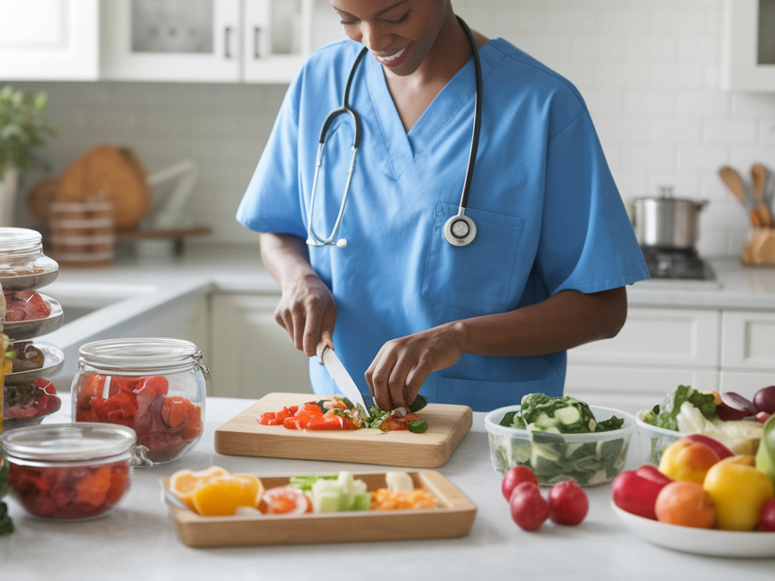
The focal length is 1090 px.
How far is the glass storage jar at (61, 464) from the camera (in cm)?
105.2
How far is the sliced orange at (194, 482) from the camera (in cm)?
105.4
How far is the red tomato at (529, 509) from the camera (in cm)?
102.9
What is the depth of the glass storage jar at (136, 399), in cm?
123.7
